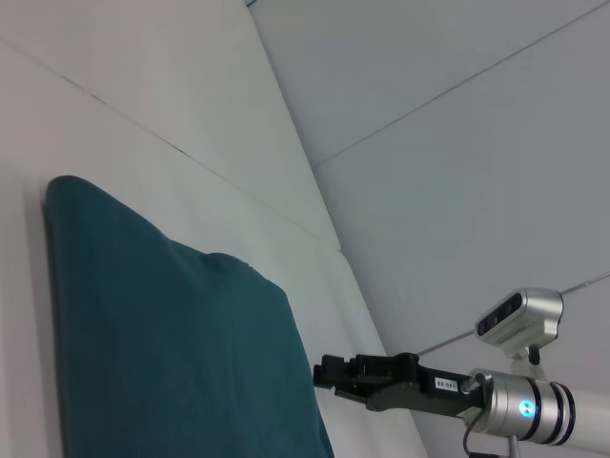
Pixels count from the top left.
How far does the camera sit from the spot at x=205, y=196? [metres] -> The spot at x=205, y=196 sits about 0.568 m away.
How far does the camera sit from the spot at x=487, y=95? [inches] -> Roughly 38.1 in.
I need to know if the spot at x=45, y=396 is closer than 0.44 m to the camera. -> Yes
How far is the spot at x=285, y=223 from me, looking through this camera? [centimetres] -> Depth: 76.0 cm.
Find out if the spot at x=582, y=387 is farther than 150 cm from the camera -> No
